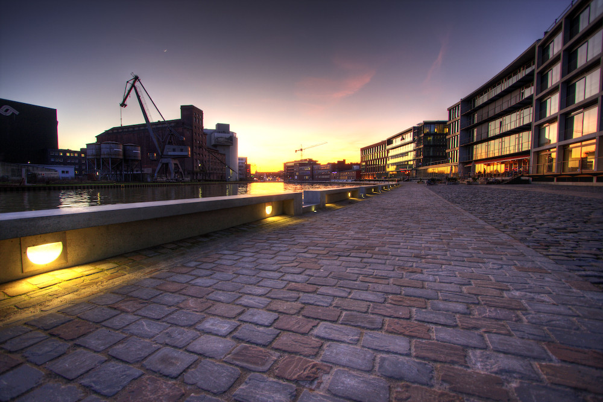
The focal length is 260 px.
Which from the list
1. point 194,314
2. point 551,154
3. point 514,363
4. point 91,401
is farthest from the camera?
point 551,154

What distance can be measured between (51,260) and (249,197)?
13.1 feet

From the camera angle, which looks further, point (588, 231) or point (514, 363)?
point (588, 231)

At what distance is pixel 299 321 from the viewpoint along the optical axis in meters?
2.24

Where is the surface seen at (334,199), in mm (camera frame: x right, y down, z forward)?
(1803, -81, 13883)

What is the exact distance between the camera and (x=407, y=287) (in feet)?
9.62

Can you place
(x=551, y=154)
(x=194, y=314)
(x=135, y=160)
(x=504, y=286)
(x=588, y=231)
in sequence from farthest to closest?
(x=135, y=160) > (x=551, y=154) > (x=588, y=231) > (x=504, y=286) > (x=194, y=314)

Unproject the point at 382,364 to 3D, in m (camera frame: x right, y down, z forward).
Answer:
(0.54, 1.08, 1.70)

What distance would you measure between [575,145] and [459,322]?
33.3 m

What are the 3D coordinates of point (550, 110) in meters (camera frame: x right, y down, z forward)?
(26.86, -9.78, 27.77)

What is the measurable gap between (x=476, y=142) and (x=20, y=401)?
2192 inches

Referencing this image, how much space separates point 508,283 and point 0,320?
5091 mm

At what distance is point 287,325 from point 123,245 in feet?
10.9

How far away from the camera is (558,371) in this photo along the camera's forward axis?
1.61 meters

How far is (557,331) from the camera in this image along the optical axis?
6.70 ft

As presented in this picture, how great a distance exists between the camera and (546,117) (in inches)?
1113

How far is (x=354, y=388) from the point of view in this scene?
151 cm

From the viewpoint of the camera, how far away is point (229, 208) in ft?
20.7

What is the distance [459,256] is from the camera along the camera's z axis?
4070mm

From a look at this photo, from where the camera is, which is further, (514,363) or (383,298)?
(383,298)

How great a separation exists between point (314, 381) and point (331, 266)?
7.01ft

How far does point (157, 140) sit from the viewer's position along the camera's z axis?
2894 inches

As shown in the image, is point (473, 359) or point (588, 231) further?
point (588, 231)
